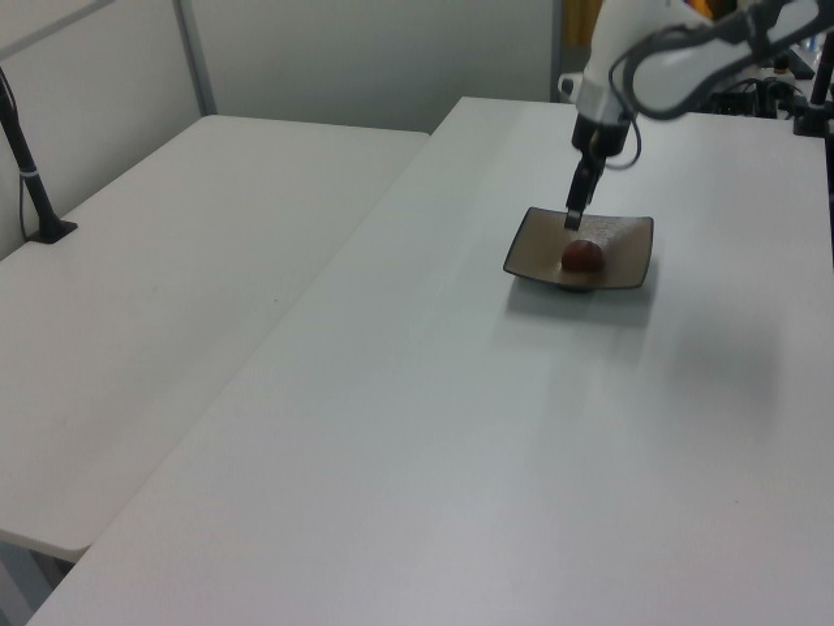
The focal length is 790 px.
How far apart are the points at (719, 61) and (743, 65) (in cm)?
2.6
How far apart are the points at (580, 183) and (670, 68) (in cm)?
23.0
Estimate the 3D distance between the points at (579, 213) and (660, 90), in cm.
25.6
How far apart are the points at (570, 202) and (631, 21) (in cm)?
25.4
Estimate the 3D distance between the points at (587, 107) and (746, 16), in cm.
25.4
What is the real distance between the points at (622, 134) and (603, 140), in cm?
2.8
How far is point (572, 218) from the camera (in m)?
1.17
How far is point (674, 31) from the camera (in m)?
0.96
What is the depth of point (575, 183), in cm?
112.1
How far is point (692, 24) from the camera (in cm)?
98.7
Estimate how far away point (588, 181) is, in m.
1.11
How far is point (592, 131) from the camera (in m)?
1.11
